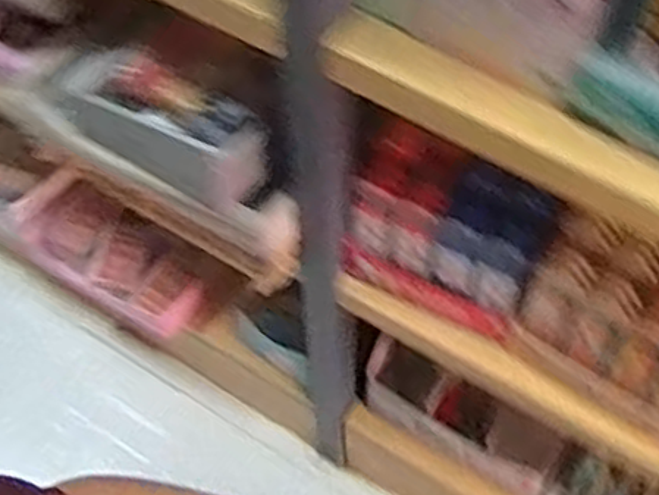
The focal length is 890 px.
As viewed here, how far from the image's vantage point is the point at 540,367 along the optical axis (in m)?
0.626

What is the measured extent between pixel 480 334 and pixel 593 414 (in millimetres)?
98

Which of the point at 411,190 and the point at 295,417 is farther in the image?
the point at 295,417

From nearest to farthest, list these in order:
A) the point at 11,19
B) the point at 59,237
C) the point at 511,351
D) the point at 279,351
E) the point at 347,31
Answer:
the point at 347,31
the point at 511,351
the point at 11,19
the point at 279,351
the point at 59,237

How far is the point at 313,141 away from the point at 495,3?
167 millimetres

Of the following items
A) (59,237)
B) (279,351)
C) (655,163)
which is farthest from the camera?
(59,237)

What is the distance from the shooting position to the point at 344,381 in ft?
2.917

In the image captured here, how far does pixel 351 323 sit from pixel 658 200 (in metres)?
0.449

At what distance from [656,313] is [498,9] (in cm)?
22.3

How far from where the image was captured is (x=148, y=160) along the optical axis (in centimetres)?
64.0

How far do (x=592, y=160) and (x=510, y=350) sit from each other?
220mm

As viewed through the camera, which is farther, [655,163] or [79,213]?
[79,213]

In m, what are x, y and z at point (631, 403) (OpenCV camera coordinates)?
(0.203, 0.104, 0.582)

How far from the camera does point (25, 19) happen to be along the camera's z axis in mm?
804

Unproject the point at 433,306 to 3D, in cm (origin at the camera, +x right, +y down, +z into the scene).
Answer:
(7.8, 4.3, 65.8)

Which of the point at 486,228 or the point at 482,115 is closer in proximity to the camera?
the point at 482,115

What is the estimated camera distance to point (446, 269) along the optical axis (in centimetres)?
61.2

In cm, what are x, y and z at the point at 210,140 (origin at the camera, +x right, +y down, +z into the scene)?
(-7.8, -7.2, 60.5)

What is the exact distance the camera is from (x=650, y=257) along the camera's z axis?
1.733 feet

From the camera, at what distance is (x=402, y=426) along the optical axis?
33.65 inches

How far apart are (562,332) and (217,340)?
483 millimetres

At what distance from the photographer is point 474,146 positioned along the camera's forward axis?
50.7cm

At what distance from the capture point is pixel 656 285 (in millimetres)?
529
